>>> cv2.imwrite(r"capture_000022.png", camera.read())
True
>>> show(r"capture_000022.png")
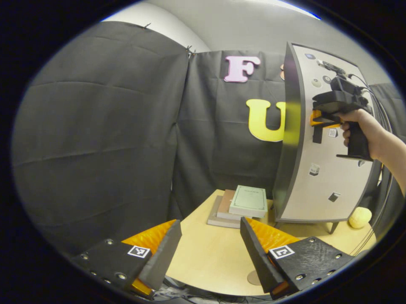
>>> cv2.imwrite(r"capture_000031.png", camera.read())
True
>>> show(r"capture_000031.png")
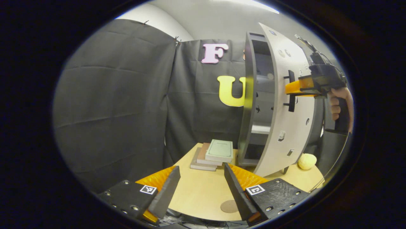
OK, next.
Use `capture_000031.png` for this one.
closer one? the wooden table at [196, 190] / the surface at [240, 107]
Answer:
The wooden table at [196, 190]
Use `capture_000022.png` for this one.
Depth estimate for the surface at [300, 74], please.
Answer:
30.1 centimetres
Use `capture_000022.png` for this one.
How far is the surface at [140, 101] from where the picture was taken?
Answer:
72.7 centimetres
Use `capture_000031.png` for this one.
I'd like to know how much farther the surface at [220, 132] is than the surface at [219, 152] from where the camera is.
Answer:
34.9 centimetres
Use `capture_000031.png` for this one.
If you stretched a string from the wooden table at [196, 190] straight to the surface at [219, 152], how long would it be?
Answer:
32.1 centimetres
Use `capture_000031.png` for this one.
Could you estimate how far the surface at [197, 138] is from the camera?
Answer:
105.5 centimetres
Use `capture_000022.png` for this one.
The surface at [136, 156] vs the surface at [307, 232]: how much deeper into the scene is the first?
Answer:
37.4 centimetres
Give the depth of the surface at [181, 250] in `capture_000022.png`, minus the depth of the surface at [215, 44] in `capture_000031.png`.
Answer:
-53.0 centimetres
